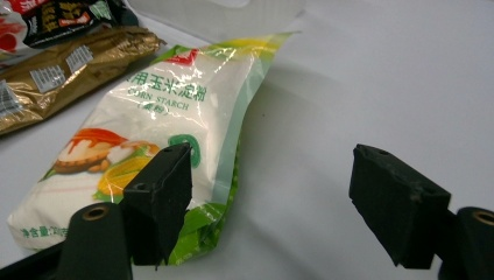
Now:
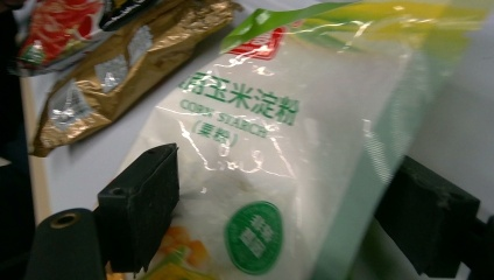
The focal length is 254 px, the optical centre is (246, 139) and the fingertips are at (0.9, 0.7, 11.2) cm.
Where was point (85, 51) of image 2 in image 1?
[2, 64]
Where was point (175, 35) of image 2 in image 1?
[113, 54]
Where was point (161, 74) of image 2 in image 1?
[97, 82]
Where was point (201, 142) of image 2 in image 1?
[144, 113]
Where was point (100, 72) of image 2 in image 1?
[36, 77]
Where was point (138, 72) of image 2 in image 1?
[78, 78]
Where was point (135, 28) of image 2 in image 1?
[74, 46]
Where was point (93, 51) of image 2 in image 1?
[14, 64]
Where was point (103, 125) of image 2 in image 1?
[33, 121]
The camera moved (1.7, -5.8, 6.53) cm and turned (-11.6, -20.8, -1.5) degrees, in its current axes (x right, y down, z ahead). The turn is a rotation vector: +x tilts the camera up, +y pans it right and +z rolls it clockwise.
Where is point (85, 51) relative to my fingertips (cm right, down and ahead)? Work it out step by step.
In image 1: (2, 64)
Lens distortion: small
With the camera's turn undone = (2, 64) rotated by (11.6, 20.8, 1.5) degrees = (130, 24)
Shift in x = 130 − 85 = 45 px
Pixels from centre = 130 − 246 = -116 px
Depth = (focal length × move right − pixels from centre × move ahead) ÷ shift = (254 × 1.7 − (-116) × 6.53) ÷ 45 = (431.8 − (-757.48)) ÷ 45 = 1189.28 ÷ 45 = 26.4 cm
Right of the camera ≈ -16.9 cm
Down from the camera ≈ -9.2 cm
Offset = (right, down, depth) − fingertips = (-16.9, -9.2, 26.4) − (0.9, 0.7, 11.2) = (-17.8, -9.9, 15.2) cm
Would closing now pinch that exact spot? no
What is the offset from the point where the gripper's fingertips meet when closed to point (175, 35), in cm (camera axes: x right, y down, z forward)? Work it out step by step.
In image 1: (113, 54)
Lens distortion: small
With the camera's turn undone = (113, 54) rotated by (11.6, 20.8, 1.5) degrees = (212, 3)
Shift in x = 212 − 175 = 37 px
Pixels from centre = 212 − 246 = -34 px
Depth = (focal length × move right − pixels from centre × move ahead) ÷ shift = (254 × 1.7 − (-34) × 6.53) ÷ 37 = (431.8 − (-222.02)) ÷ 37 = 653.82 ÷ 37 = 17.7 cm
Right of the camera = (x − centre x) × depth ÷ focal length = (175 − 246) × 17.7 ÷ 254 = -4.9 cm
Down from the camera = (y − centre y) × depth ÷ focal length = (35 − 139) × 17.7 ÷ 254 = -7.2 cm
Offset = (right, down, depth) − fingertips = (-4.9, -7.2, 17.7) − (0.9, 0.7, 11.2) = (-5.8, -7.9, 6.5) cm
Would closing now pinch that exact spot? no
